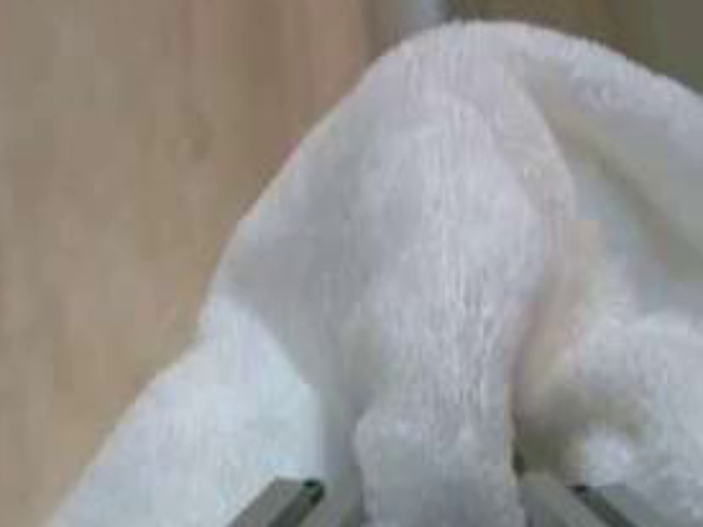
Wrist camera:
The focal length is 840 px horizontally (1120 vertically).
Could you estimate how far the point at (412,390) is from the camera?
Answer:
About 16.6 cm
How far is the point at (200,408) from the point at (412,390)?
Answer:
About 5.8 cm
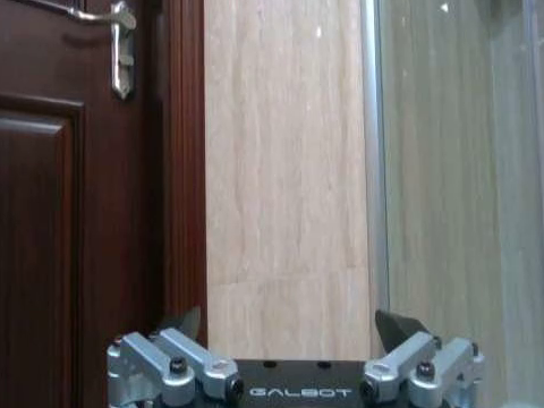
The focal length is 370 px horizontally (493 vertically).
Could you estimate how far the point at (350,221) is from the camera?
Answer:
About 94.9 cm
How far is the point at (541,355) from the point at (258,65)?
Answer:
About 70.0 cm
